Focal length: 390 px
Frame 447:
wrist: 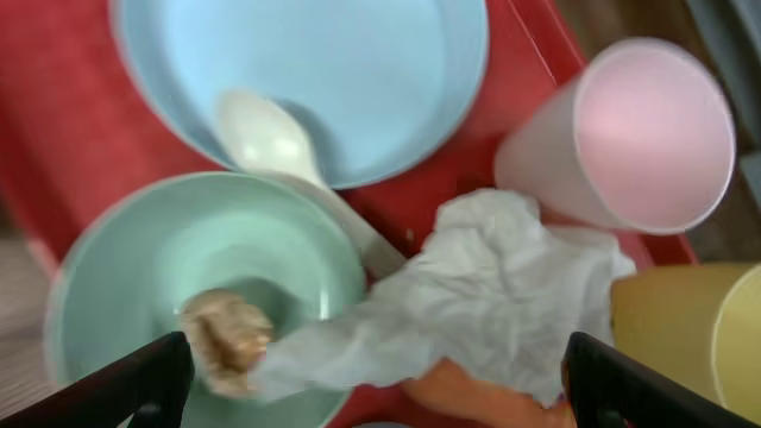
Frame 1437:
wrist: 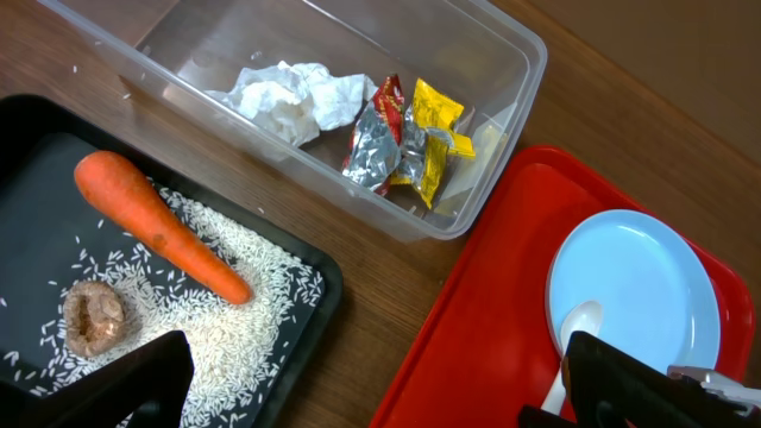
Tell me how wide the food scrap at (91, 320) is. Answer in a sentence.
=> The real-world width of the food scrap at (91, 320) is close to 3.9 centimetres.
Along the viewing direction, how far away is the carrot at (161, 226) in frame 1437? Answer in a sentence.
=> The estimated depth of the carrot at (161, 226) in frame 1437 from the camera is 27.2 centimetres.
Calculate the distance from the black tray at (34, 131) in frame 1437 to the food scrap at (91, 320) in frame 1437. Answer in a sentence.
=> Between the black tray at (34, 131) in frame 1437 and the food scrap at (91, 320) in frame 1437, the distance is 15.3 centimetres.
